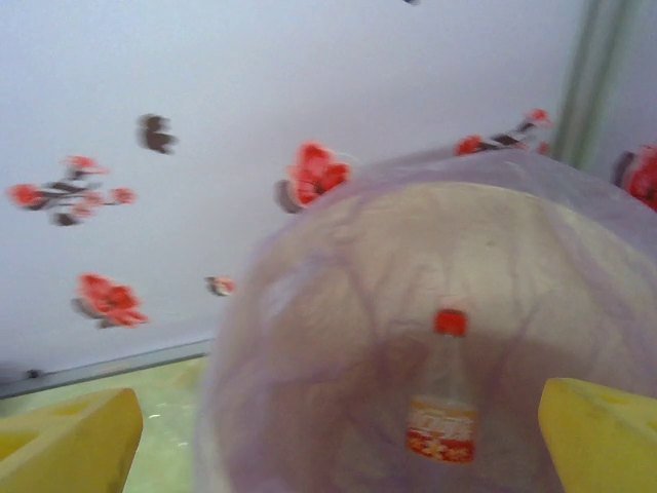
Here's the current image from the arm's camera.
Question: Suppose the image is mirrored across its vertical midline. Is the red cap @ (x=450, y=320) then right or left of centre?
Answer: Left

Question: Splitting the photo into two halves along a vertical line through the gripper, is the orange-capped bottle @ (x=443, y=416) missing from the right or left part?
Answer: Left

